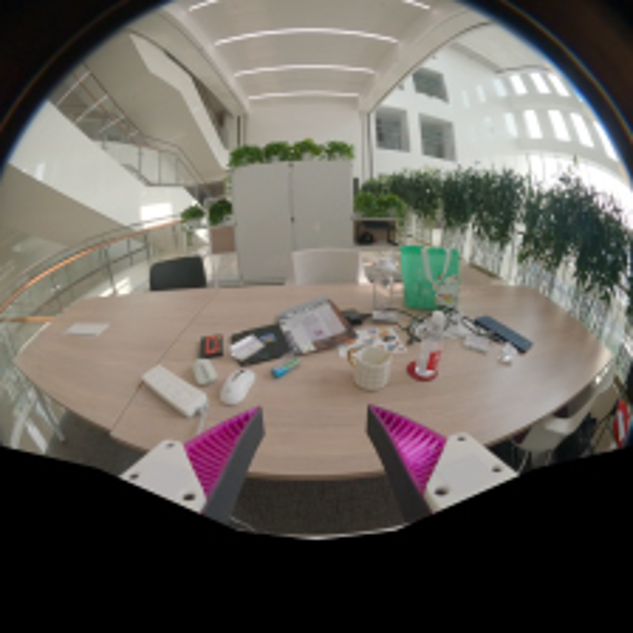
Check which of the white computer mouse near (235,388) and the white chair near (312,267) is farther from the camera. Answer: the white chair
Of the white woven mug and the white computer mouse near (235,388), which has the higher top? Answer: the white woven mug
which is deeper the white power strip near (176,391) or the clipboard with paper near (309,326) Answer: the clipboard with paper
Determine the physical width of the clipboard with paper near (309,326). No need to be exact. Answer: ~8 inches
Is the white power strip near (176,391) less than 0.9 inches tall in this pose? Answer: no
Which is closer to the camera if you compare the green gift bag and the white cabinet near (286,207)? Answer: the green gift bag
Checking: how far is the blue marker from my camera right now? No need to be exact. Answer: ~24 inches
